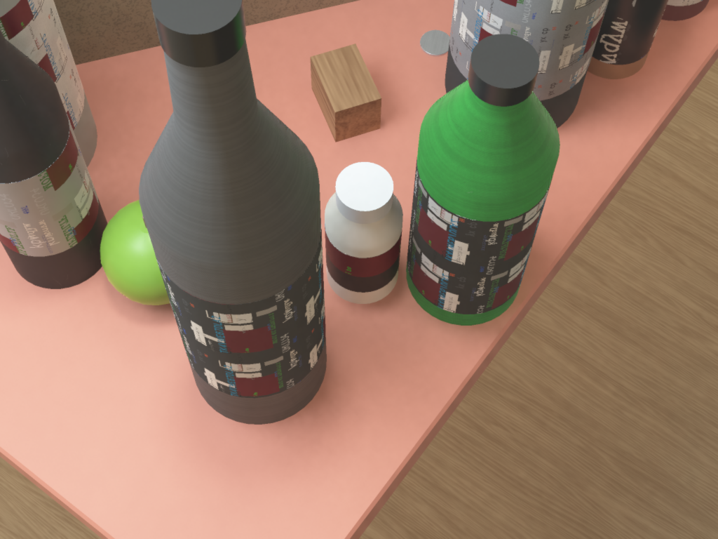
Tell me how far into the scene the bottle seen at <363, 234> sits, measured from the camera. No need to be exact. -> about 588 millimeters
Tell me if the block seen at <346, 92> is beyond 300 millimeters from the camera. Return a boolean. -> true
Camera distance of the coin seen at <435, 43>? No need to be exact. -> about 741 millimeters
Compute the depth of the point at <460, 15> in camera coordinates. No need to be exact. -> about 648 millimeters
How far from the coin seen at <435, 43> is the point at <648, 329>? No need to be exact. -> about 887 millimeters
Can you tell how far the point at <57, 31> is from the camera? No need to be exact. -> about 608 millimeters
For this image, determine the depth of the point at <374, 127>. No need to be exact. -> about 707 millimeters
